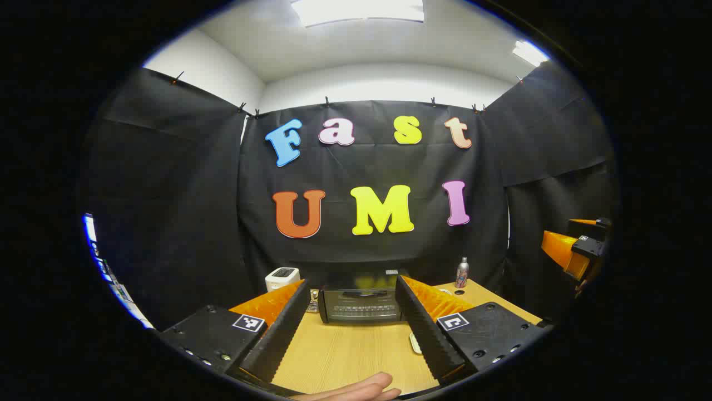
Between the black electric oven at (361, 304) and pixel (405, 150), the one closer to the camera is the black electric oven at (361, 304).
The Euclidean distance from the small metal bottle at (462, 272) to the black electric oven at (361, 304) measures 486 mm.
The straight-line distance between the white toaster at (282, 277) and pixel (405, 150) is 962 mm.
